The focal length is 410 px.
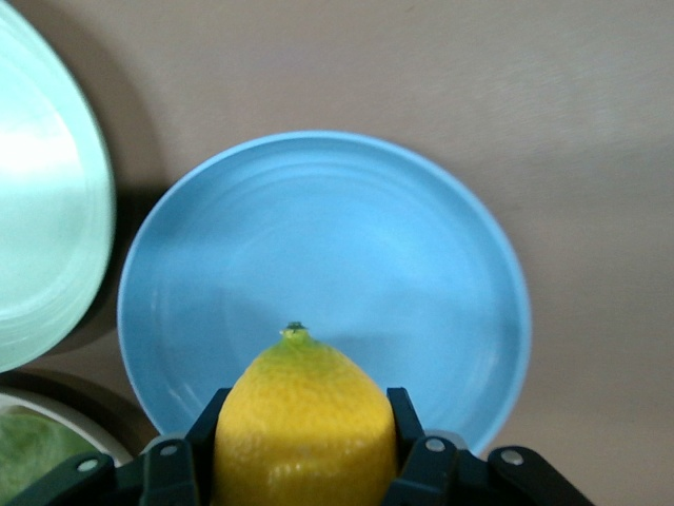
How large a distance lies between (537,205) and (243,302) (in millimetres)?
160

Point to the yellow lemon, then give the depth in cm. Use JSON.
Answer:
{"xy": [303, 423], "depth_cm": 11.0}

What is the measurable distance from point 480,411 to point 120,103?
24.3 centimetres

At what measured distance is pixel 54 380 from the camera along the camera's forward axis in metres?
0.253

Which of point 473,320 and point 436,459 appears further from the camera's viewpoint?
point 473,320

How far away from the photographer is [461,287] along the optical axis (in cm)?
20.3

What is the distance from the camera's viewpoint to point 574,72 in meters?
0.188

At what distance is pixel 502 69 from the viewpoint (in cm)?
19.0

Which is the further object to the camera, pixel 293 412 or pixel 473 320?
pixel 473 320

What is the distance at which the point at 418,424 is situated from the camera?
12.6 centimetres

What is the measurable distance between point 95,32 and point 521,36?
207 millimetres

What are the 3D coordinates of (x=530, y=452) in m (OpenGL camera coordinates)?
(0.050, -0.052, -0.106)

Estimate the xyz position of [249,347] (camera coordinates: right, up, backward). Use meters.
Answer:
(-0.050, -0.051, -0.225)

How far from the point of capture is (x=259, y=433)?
109 millimetres

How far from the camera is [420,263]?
7.98 inches

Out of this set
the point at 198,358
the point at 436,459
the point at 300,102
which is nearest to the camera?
the point at 436,459

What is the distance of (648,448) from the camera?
228 millimetres

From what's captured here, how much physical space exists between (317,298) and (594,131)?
6.20 inches
